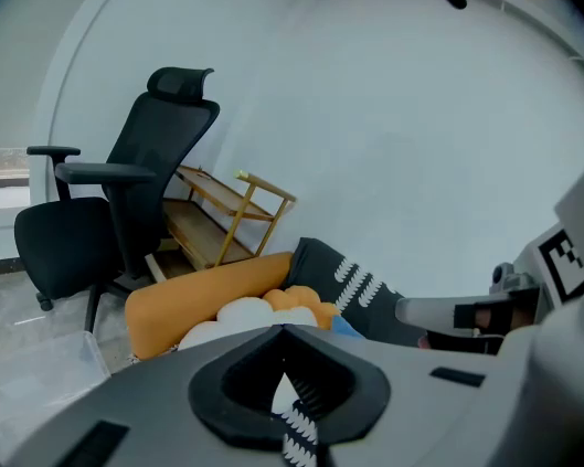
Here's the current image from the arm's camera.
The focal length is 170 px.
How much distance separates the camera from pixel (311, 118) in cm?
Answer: 72.6
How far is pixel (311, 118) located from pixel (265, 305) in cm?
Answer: 83.4
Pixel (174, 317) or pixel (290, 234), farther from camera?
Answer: pixel (290, 234)
